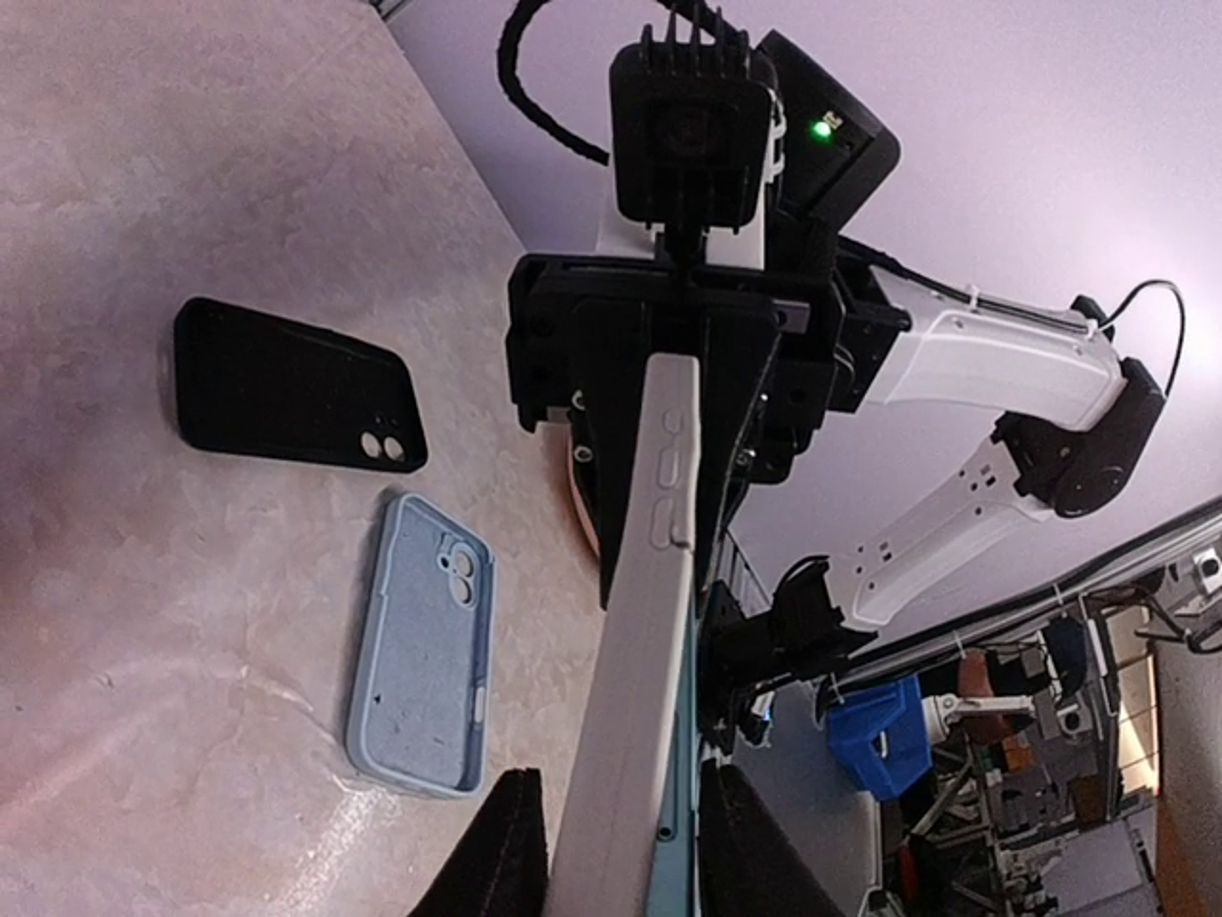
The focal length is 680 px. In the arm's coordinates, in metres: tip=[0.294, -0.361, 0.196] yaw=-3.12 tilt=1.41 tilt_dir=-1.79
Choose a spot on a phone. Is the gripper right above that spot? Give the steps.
Phone: pixel (270, 386)
Spot straight below the gripper: (162, 845)
Gap right in the image ≈ -0.034 m (measured in the arm's xy plane; from this camera angle, the point appears right of the landing spot)
Gap up in the image ≈ 0.206 m
Image right, in the arm's axes = (cos(yaw), sin(yaw)) = (cos(-3.12), sin(-3.12)) = (-1.000, -0.022)
Image up, in the arm's axes = (-sin(yaw), cos(yaw)) = (0.022, -1.000)
Move = gap right × image right + gap up × image up = -0.034 × (-1.000, -0.022) + 0.206 × (0.022, -1.000) = (0.039, -0.205) m
Goal = tip + move = (0.294, -0.361) + (0.039, -0.205) = (0.333, -0.566) m
Distance to move = √(0.039² + (-0.205)²) = 0.209 m
Lined up (within 0.02 m)? 0.209 ≥ 0.02, so no
